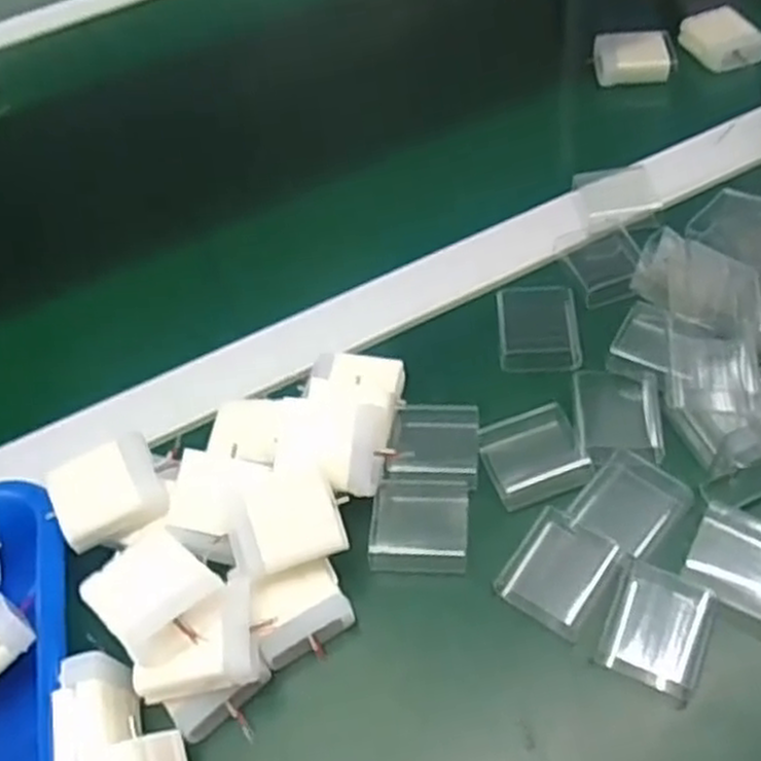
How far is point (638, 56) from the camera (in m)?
0.568
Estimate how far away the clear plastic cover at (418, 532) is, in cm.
38.0
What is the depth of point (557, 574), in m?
0.357
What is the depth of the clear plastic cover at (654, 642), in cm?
34.5
